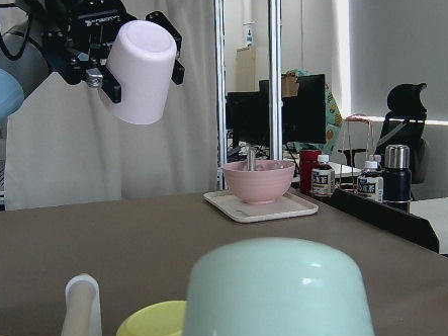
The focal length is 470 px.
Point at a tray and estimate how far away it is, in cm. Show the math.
Pixel: (288, 206)
Endpoints: (214, 205), (316, 209)
Span in pixels = sqrt((316 - 214)**2 + (209 - 205)**2) = 102 px
Real span ~ 25.3 cm
Distance = focal length * real span / span in pixels = 470 * 25.3 / 102 = 116.6 cm
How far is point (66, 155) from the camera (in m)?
1.843
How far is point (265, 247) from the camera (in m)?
0.145
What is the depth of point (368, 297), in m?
0.660
